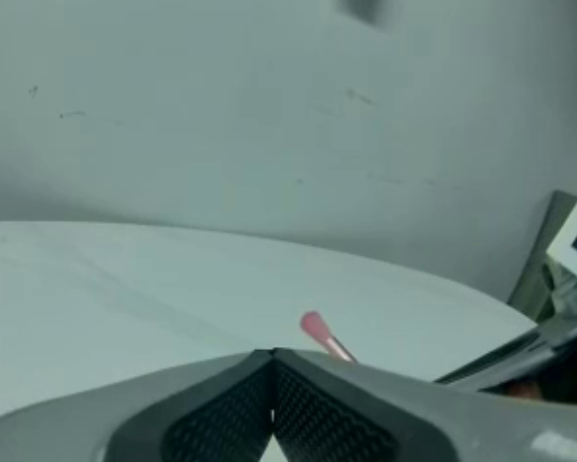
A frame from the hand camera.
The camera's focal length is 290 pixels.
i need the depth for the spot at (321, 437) 3 in.
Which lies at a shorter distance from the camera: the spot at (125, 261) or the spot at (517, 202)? The spot at (125, 261).
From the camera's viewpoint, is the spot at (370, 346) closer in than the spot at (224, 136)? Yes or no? Yes.
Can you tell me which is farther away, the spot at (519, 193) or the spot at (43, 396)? The spot at (519, 193).
